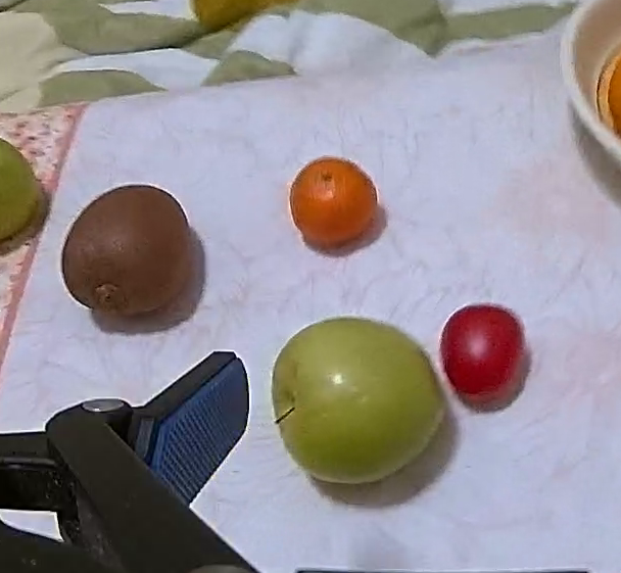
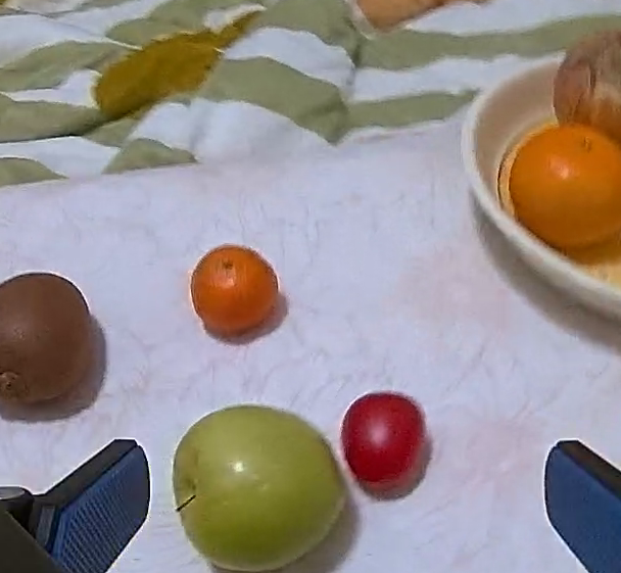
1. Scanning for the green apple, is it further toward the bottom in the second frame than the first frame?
yes
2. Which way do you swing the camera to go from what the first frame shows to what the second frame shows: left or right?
right
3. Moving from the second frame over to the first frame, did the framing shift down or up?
down
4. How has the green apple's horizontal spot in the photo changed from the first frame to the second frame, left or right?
left
